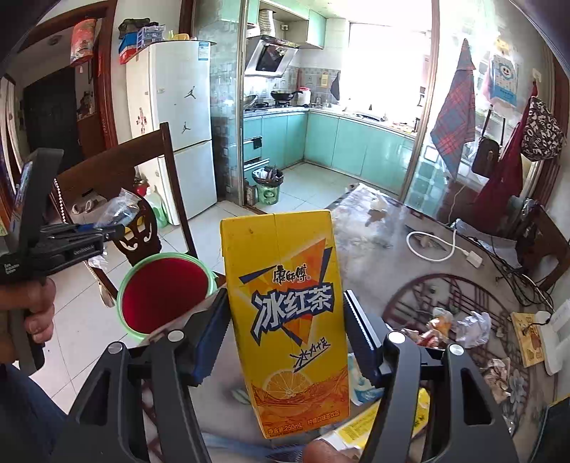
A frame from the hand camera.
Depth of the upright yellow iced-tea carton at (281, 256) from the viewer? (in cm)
10.3
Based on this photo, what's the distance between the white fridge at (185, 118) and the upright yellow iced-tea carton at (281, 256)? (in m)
1.606
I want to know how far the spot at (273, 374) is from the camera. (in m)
0.094
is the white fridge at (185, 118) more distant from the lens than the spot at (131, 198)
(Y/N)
Y.
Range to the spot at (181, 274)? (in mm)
524
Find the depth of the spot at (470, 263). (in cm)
41.9
